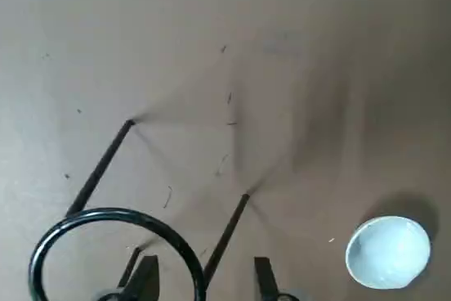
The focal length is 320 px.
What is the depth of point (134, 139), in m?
0.252
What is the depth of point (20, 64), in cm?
23.8
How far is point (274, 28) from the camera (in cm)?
22.6
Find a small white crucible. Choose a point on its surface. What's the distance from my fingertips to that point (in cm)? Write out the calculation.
Where the fingertips would meet: at (207, 270), depth ≈ 15.6 cm
Small white crucible: at (388, 252), depth ≈ 26.7 cm
Forward = object depth − fingertip depth = 26.7 − 15.6 = 11.1 cm
Right of the fingertips ≈ 14.7 cm
Down from the fingertips ≈ 2.4 cm
Total distance = √(forward² + right² + down²) = √(11.1² + 14.7² + 2.4²) = 18.6 cm
